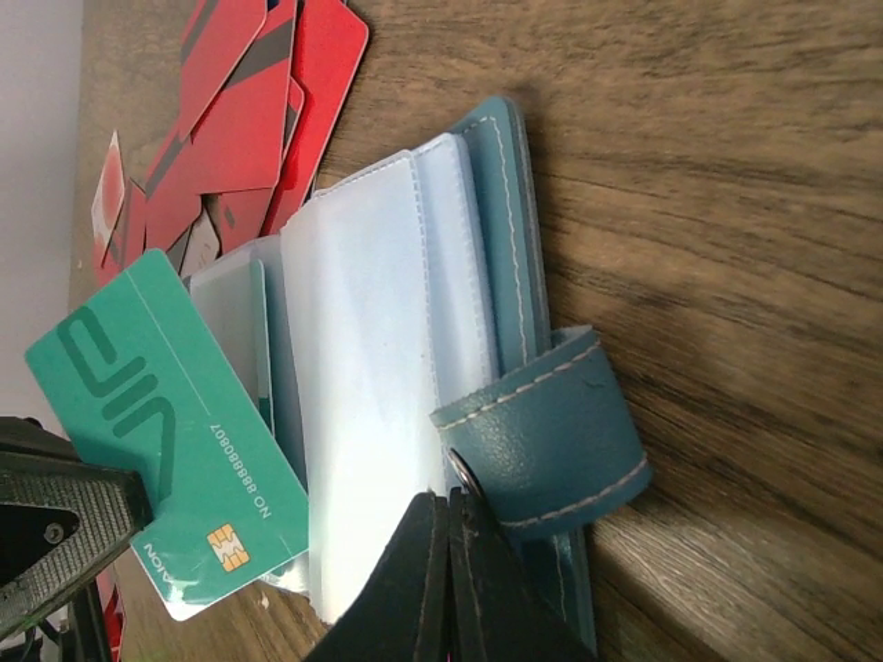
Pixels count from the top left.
Q1. In the wrist camera image, what side-to-side and up-down translation aligns the tool tip with the small red VIP card located at (329, 35)?
A1. Approximately 1.3 inches to the left and 3.3 inches up.

Q2. By how much should the gripper move forward to bring its tips level with the teal VIP card located at (145, 393)?
A2. Around 1.8 inches to go.

Q3. State the lateral offset of the teal VIP card located at (145, 393) with respect to the gripper tips.
A3. 3.1 inches to the left to line up with the teal VIP card located at (145, 393).

